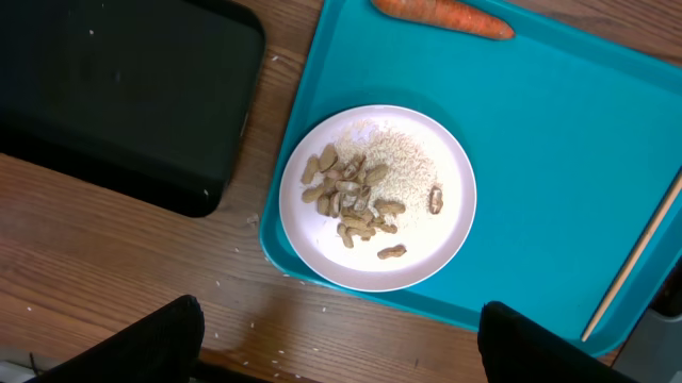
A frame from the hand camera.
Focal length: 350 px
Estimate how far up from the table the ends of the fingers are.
Approximately 10.0 inches.
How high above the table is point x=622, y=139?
Approximately 0.0 inches.
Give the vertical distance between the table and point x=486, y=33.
Approximately 0.6 inches.
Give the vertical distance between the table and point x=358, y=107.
Approximately 0.7 inches.
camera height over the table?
Approximately 13.2 inches.
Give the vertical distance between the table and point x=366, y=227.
Approximately 0.6 inches.
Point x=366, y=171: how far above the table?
Approximately 0.6 inches.
